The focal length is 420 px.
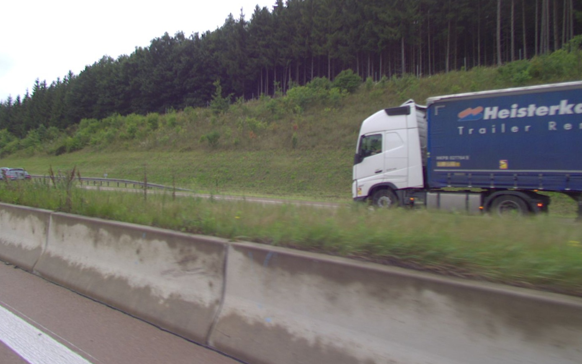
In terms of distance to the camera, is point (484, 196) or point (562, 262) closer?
point (562, 262)

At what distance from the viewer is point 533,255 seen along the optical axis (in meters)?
2.47

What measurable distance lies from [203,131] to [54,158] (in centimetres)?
3258

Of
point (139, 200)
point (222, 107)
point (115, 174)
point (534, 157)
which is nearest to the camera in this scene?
point (139, 200)

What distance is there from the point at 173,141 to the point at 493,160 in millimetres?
45985

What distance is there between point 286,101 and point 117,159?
79.8 ft

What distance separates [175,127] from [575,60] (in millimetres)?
46718

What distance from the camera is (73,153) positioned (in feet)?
221

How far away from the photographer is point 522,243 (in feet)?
8.34

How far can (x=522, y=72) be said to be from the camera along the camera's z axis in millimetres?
37365

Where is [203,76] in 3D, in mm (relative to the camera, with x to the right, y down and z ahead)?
(-15923, -18507, 73581)

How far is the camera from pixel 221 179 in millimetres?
36764

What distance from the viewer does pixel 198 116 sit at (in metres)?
63.7

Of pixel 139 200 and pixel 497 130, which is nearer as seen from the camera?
pixel 139 200

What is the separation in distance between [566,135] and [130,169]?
4520 cm

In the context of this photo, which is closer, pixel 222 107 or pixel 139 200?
pixel 139 200

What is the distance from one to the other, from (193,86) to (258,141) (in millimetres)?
35027

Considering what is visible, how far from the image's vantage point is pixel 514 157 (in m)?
12.8

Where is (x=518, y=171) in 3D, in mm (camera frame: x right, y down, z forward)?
(6432, -321, 12686)

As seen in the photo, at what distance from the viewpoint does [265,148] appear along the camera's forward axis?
137ft

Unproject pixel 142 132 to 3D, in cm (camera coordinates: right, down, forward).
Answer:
(-2265, -733, 6139)

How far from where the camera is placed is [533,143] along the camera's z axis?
12504 millimetres

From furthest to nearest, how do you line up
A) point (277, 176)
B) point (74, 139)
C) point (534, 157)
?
point (74, 139)
point (277, 176)
point (534, 157)
